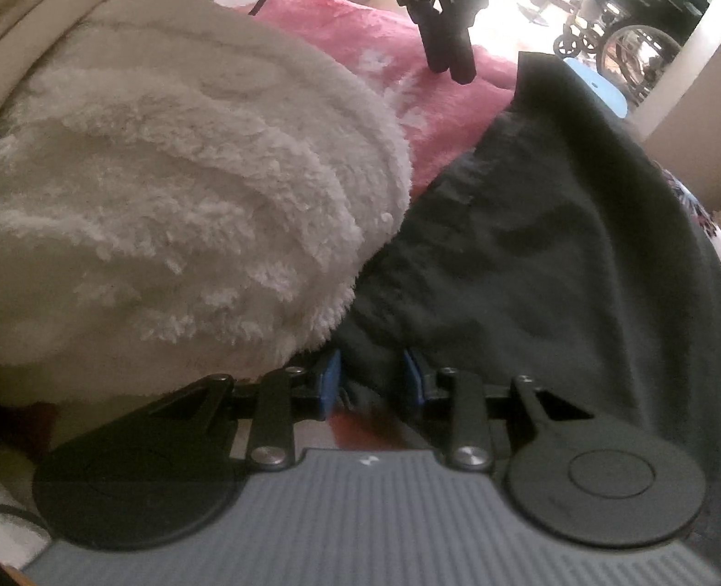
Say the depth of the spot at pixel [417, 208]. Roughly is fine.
201 mm
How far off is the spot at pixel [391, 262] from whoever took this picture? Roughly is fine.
189 mm
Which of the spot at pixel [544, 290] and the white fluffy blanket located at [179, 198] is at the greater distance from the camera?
the spot at pixel [544, 290]
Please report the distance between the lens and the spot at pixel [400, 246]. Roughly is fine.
193 mm
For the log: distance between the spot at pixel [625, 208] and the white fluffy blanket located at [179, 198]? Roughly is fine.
259 mm
